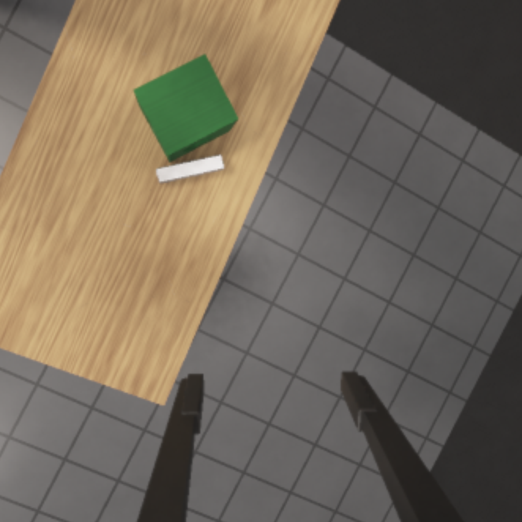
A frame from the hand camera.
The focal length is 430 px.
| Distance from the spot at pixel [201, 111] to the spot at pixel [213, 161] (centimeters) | 5.5 |
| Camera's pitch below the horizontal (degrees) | 76 |
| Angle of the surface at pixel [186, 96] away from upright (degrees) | 90 |
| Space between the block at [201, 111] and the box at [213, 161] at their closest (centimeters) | 0.5 |
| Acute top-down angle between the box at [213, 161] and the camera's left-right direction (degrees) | 13 |
